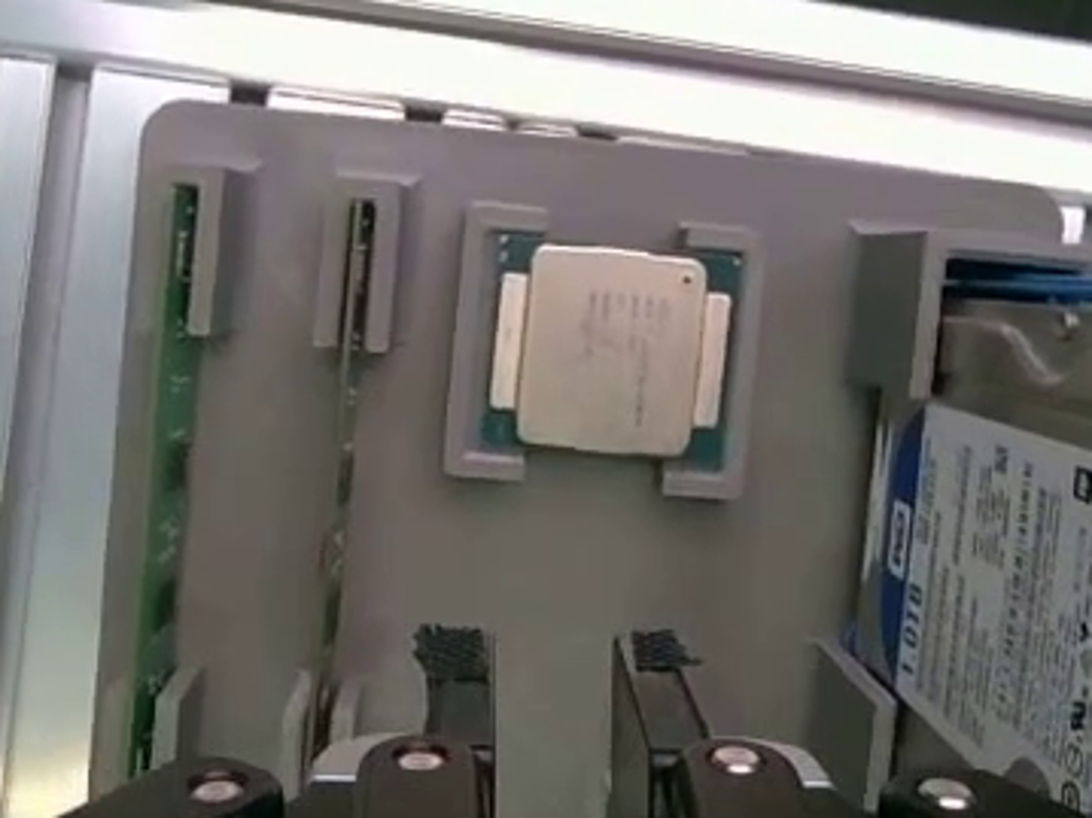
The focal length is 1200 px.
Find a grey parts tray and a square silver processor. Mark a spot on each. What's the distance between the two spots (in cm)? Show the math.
Grey parts tray: at (552, 548), depth ≈ 26.8 cm
Square silver processor: at (612, 329), depth ≈ 25.3 cm
Difference across the image ≈ 5.1 cm
Depth difference = 26.8 − 25.3 = 1.5 cm
Straight-line distance = √(difference across the image² + depth difference²) = √(5.1² + 1.5²) = 5.3 cm
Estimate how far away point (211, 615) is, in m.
0.27
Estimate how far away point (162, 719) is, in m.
0.25
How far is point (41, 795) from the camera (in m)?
0.27
